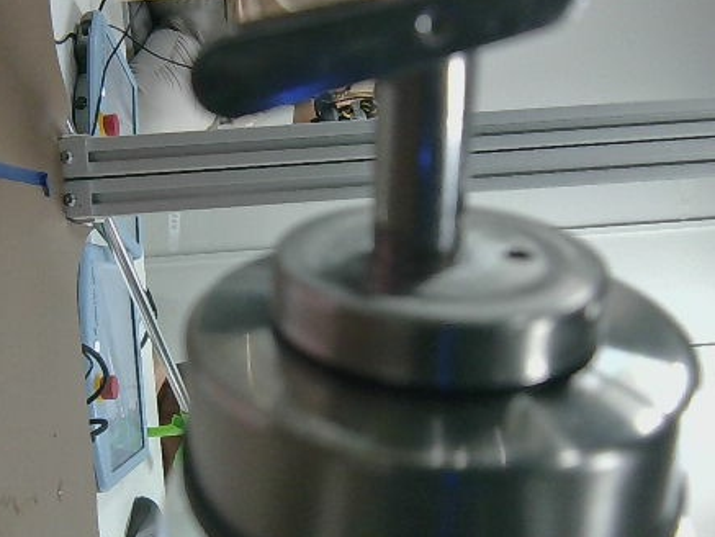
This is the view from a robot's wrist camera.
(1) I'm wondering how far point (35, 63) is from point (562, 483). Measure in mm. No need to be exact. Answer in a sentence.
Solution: Measured in 3D, the distance from point (562, 483) to point (35, 63) is 527 mm.
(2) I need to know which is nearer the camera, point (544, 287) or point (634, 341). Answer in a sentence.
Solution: Measured from the camera, the closer of point (544, 287) and point (634, 341) is point (544, 287).
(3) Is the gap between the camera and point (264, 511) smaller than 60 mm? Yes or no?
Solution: no
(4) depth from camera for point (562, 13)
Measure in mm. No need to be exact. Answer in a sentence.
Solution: The photo places point (562, 13) at a depth of 140 mm.
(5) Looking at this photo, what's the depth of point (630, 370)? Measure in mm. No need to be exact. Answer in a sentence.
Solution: Measured from the camera, point (630, 370) is 168 mm away.
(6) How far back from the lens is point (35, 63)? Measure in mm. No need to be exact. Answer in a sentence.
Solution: Point (35, 63) is at a depth of 545 mm.
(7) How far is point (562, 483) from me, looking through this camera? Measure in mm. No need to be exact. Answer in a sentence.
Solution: The z-distance from the camera to point (562, 483) is 135 mm.
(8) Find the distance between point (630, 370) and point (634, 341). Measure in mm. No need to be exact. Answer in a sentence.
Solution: The estimated distance from point (634, 341) to point (630, 370) is 21 mm.
